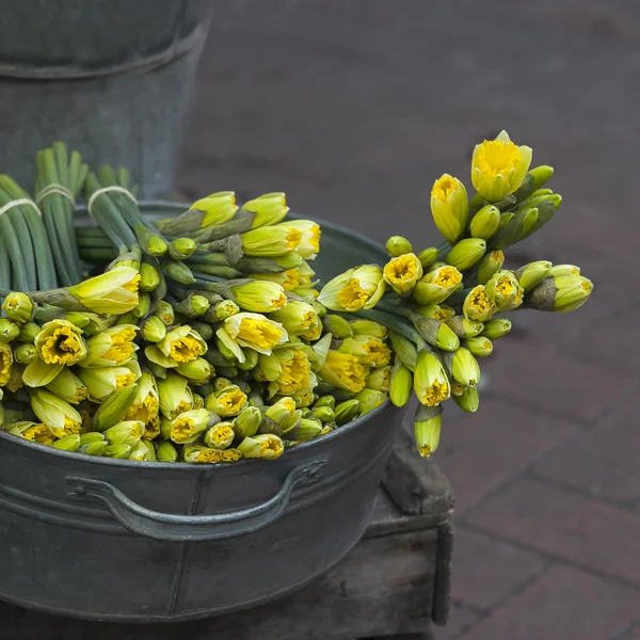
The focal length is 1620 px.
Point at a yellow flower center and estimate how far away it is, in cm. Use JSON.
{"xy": [497, 158], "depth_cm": 117.0}
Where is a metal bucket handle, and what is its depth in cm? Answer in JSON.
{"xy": [194, 523], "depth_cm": 109.6}
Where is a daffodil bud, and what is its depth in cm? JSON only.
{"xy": [499, 168], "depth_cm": 117.0}
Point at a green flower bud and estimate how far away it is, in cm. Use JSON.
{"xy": [561, 293], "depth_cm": 117.1}
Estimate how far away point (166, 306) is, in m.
1.157
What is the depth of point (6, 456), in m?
1.105
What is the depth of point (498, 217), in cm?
116.9
